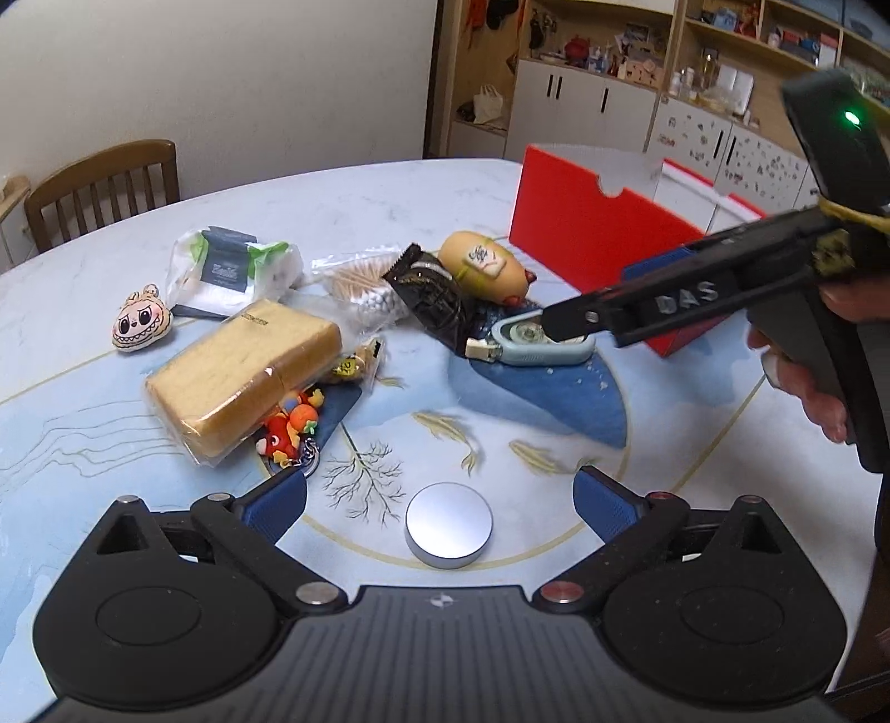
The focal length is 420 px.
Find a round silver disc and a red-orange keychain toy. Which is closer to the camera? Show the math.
Round silver disc: at (449, 523), depth ≈ 17.6 cm
Red-orange keychain toy: at (292, 428), depth ≈ 20.7 cm
Comparison: 17.6 < 20.7
Closer: round silver disc
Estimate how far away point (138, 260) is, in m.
0.340
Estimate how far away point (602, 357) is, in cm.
29.2
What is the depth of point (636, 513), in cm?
9.0
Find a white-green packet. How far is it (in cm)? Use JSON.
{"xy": [233, 267], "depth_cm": 27.3}
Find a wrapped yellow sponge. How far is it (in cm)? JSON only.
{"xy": [244, 372], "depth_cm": 19.5}
